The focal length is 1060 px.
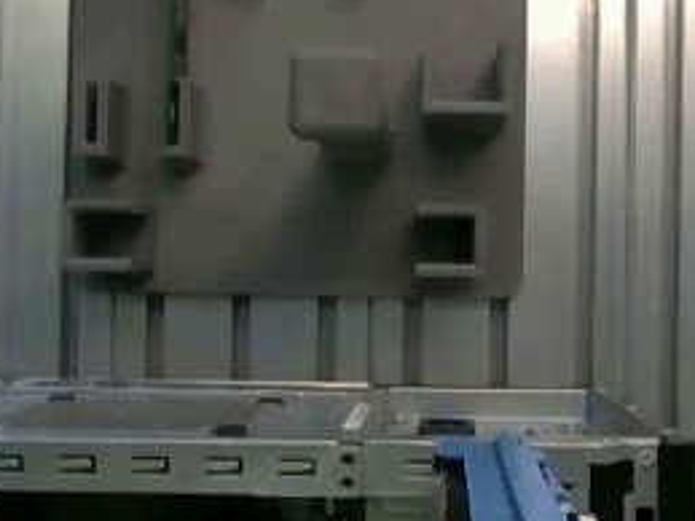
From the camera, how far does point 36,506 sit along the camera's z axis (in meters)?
0.344

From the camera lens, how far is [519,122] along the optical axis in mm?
484

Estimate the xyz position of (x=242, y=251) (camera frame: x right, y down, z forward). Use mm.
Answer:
(-46, -4, 489)

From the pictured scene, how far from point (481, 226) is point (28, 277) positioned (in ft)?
0.696

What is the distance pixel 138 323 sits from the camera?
499 millimetres

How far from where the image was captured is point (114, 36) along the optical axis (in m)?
0.495

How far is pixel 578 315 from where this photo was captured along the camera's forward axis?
1.592 feet

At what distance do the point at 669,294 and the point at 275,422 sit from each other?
0.217 meters

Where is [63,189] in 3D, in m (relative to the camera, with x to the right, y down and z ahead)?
(-0.130, -0.033, 0.504)

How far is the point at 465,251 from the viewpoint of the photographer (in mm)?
455

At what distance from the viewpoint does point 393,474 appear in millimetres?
319

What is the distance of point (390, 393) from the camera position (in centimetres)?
48.1

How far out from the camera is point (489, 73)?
483 mm

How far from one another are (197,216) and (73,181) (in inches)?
2.26

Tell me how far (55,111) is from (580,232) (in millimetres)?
250

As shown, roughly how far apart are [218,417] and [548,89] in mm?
227

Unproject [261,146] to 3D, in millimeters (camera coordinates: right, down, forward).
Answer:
(-38, -52, 488)
